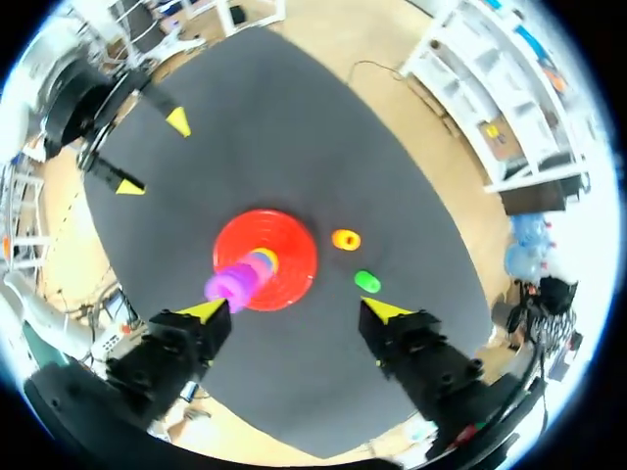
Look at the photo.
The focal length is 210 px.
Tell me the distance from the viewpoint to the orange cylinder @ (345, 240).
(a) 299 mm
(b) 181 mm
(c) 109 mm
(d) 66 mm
a
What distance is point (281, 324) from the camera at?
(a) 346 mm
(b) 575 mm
a
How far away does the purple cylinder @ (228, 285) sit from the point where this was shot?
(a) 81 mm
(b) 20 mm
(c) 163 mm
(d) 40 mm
c
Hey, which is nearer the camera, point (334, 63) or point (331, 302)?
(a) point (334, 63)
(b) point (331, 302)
b
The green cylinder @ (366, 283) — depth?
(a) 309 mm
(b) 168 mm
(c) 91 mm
a
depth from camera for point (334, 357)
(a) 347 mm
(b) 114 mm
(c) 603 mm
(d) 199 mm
a
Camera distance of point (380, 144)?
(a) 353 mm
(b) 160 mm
a
